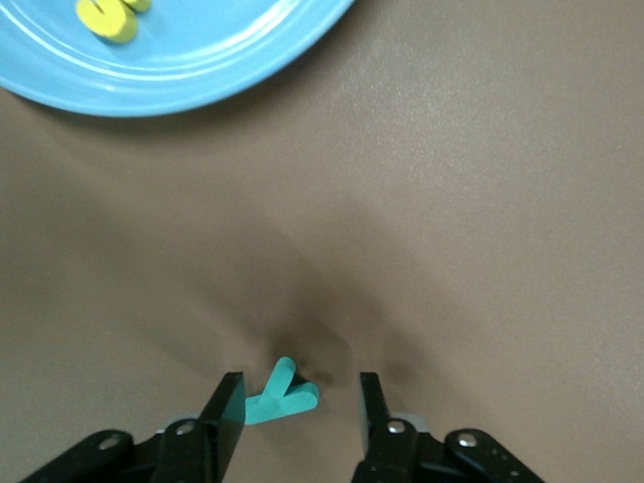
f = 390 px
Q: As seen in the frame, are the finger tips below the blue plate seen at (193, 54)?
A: Yes.
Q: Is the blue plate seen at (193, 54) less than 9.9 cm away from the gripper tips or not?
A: No.
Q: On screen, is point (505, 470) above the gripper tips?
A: No.
